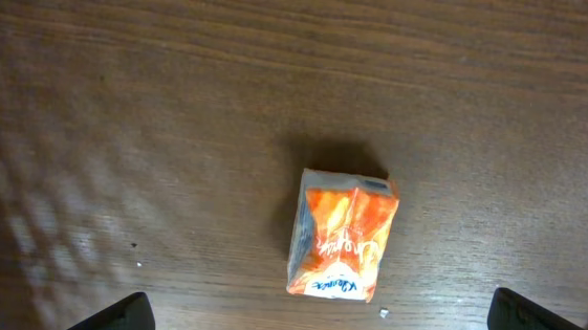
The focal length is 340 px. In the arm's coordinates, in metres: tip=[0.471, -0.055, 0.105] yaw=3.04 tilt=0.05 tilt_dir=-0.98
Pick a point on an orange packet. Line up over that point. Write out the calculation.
Orange packet: at (347, 209)
Spot straight below the gripper: (328, 188)
Error right in the image ≈ 0.010 m
Error up in the image ≈ -0.011 m
Image right, in the arm's axes = (cos(yaw), sin(yaw)) = (cos(3.04), sin(3.04)) = (-0.995, 0.101)
Image up, in the arm's axes = (-sin(yaw), cos(yaw)) = (-0.101, -0.995)
Move = error right × image right + error up × image up = 0.010 × (-0.995, 0.101) + (-0.011) × (-0.101, -0.995) = (-0.009, 0.012) m
New position = tip + move = (0.471, -0.055) + (-0.009, 0.012) = (0.462, -0.043) m
Length of the move = √((-0.009)² + 0.012²) = 0.015 m
Lined up before moving (within 0.02 m)? 0.015 < 0.02, so yes
